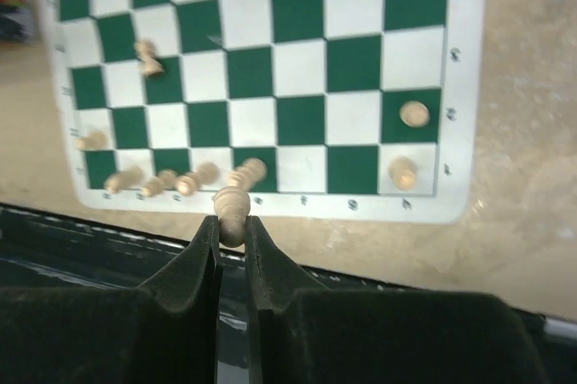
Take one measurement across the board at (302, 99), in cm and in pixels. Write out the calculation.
Actual size ≈ 33.5 cm
Edges: (56, 99), (476, 99)
Apparent size = 476 - 56 = 420 px
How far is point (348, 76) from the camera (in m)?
0.254
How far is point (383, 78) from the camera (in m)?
0.247
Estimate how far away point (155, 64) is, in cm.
28.9
